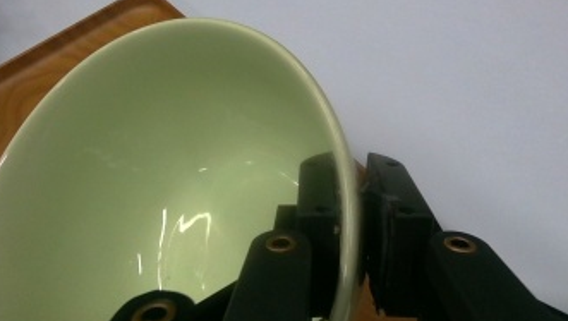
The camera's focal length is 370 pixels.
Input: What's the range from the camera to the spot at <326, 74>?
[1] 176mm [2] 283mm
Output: [2] 283mm
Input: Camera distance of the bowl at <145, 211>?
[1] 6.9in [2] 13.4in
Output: [1] 6.9in
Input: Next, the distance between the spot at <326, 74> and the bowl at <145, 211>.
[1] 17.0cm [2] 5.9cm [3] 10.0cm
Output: [1] 17.0cm
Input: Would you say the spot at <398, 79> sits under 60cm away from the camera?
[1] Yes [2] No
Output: [1] Yes
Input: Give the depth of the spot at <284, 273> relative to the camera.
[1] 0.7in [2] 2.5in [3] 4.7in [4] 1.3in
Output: [2] 2.5in
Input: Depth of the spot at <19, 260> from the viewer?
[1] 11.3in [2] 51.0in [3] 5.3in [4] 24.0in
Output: [3] 5.3in
